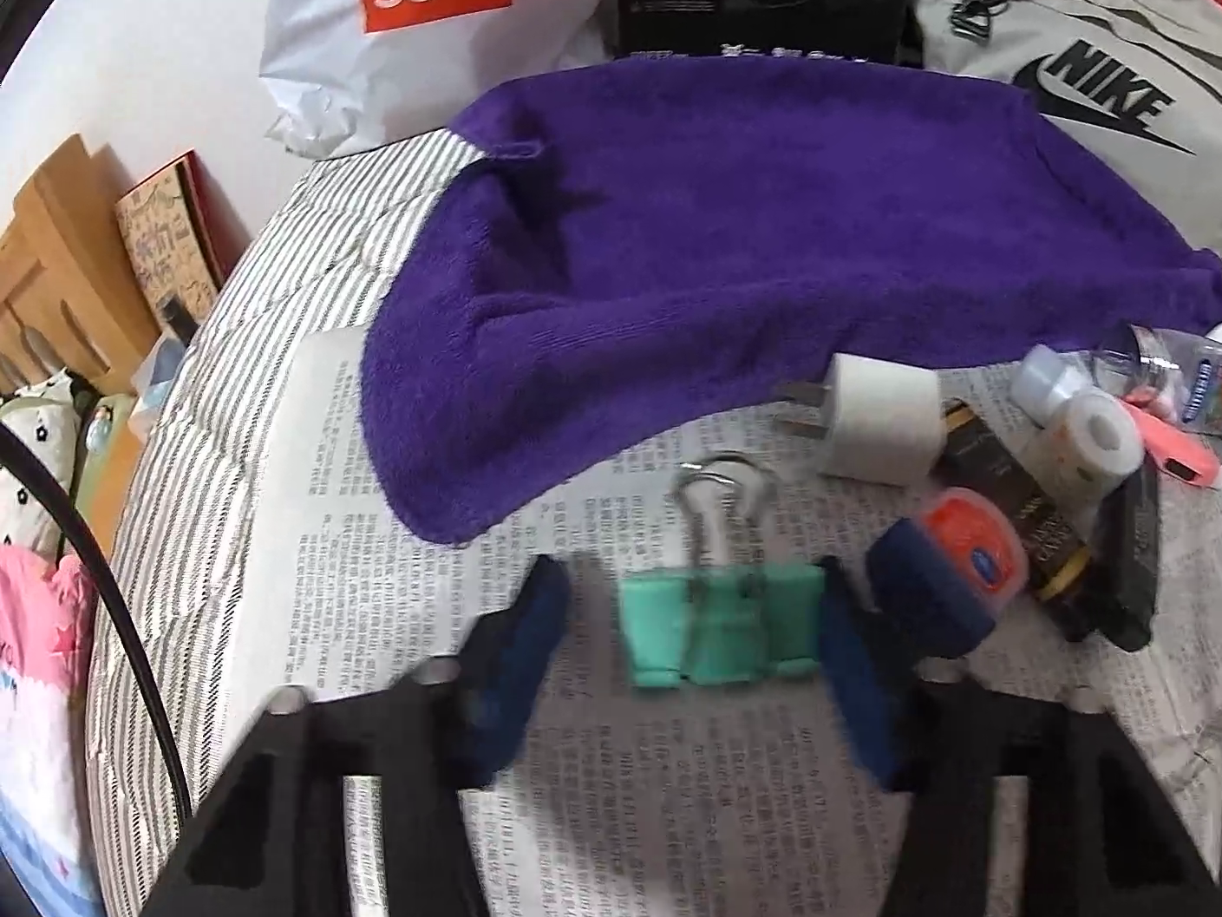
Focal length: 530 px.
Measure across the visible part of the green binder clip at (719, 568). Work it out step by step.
Actual span: about 3.7 cm
Edge pixels: (642, 573), (807, 564)
Span in pixels = sqrt((807 - 642)^2 + (573 - 564)^2) = 165 px
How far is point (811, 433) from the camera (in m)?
0.148
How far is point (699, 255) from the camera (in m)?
0.185
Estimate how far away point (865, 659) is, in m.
0.079
